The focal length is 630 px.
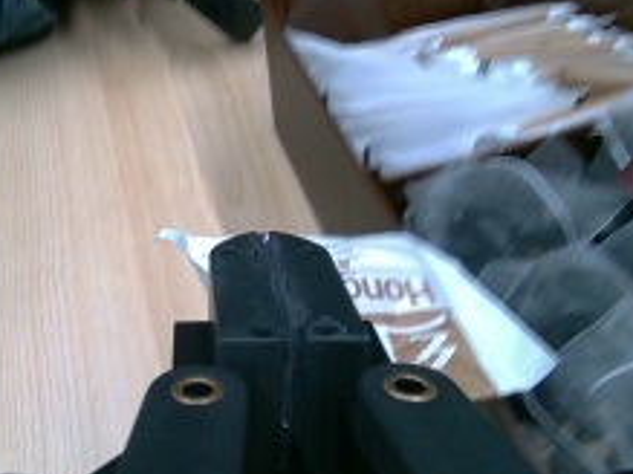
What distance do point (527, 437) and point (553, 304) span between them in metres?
0.035

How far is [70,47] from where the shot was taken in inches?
12.79

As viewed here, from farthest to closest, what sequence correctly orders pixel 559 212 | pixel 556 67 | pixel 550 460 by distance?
pixel 556 67
pixel 559 212
pixel 550 460

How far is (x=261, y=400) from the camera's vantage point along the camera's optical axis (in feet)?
0.260

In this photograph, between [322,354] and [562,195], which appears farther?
[562,195]

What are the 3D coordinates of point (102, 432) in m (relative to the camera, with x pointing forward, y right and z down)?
(0.188, -0.067, 0.061)

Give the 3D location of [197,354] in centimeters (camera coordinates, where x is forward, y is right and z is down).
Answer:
(8.6, -1.7, 1.6)

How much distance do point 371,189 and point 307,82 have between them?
2.00 inches

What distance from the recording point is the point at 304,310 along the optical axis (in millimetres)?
86

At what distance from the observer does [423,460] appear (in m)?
0.061

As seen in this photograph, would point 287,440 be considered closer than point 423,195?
Yes

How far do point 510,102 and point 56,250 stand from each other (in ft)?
0.554

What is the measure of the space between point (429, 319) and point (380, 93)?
0.096 m

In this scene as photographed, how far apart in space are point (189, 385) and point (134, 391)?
13.9cm

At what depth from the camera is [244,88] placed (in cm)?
29.5

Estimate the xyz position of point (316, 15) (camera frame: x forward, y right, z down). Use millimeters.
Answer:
(271, -1, -94)

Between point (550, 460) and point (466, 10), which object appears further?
point (466, 10)

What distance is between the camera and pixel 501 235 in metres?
0.167

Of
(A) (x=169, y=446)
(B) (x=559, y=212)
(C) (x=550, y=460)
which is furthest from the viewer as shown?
(B) (x=559, y=212)

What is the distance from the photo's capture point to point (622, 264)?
16.3cm

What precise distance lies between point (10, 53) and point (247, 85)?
14.0 cm

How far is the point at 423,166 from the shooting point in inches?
7.13

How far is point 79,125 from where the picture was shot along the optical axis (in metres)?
0.282
